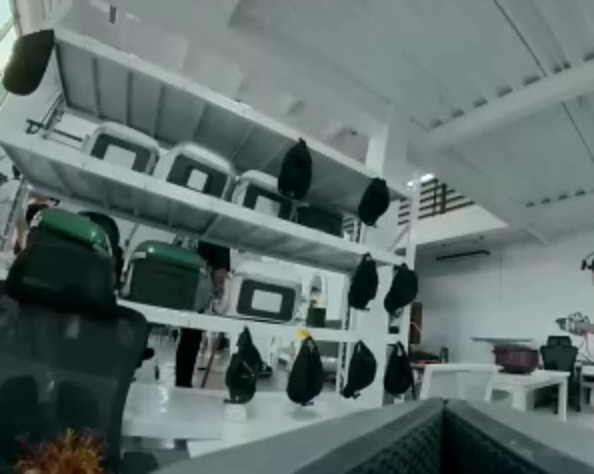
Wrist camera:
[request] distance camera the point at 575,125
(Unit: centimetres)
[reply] I'd say 174.2 centimetres.
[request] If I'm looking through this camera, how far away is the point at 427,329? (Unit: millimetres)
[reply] The point at 427,329 sits about 4863 millimetres away.
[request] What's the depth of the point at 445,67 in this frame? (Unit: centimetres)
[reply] Estimated at 188.1 centimetres.
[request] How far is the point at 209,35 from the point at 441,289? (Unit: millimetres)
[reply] They're about 4895 millimetres apart.
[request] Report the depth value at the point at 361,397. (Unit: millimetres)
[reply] I'd estimate 1723 millimetres.
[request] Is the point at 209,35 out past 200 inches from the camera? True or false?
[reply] False
